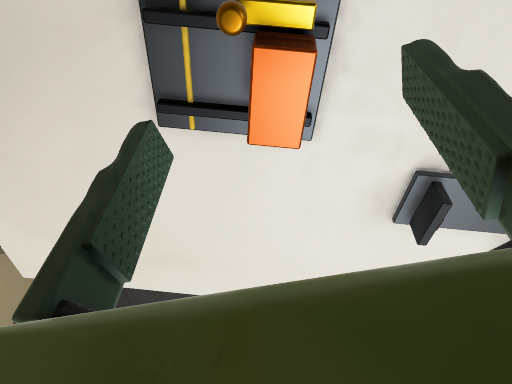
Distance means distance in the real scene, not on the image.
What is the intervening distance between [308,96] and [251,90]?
0.037m

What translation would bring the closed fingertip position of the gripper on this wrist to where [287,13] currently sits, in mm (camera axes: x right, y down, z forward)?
(12, -74, 62)

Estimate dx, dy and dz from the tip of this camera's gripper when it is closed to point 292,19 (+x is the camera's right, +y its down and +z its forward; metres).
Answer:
(0.016, -0.072, 0.064)

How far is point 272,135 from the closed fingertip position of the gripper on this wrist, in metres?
0.096

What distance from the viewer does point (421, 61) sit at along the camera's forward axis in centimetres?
11.0

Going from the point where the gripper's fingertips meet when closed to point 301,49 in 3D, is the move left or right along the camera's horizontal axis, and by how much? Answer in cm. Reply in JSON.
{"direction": "right", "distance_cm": 2.0}

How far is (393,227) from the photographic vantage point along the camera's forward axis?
1.230 ft

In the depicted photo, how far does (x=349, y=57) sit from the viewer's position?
25.3 centimetres

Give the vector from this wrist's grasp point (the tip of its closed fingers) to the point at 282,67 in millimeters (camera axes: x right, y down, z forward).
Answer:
(9, -41, 63)

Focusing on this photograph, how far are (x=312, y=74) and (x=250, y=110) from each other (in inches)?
1.85

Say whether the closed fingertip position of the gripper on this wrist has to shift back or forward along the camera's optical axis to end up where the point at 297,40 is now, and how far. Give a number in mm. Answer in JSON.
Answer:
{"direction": "forward", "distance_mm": 66}

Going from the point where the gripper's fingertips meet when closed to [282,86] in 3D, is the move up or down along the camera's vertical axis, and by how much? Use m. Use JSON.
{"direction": "up", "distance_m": 0.032}

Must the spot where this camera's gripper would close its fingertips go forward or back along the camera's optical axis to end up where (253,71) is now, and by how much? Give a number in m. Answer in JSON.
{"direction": "forward", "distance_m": 0.066}

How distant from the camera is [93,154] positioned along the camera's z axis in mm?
336

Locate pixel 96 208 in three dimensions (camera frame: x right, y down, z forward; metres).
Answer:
(-0.051, 0.005, 0.106)

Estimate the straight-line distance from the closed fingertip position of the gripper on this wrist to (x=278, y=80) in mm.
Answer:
77

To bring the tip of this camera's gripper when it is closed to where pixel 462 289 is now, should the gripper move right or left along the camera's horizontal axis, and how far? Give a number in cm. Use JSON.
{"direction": "right", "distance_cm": 1.9}

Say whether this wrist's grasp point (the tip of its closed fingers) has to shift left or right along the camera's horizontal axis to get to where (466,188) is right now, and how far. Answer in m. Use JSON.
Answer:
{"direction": "right", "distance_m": 0.051}

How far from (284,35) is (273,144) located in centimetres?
7.3

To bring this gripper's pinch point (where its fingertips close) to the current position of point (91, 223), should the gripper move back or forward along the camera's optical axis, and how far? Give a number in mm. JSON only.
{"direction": "back", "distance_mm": 40}
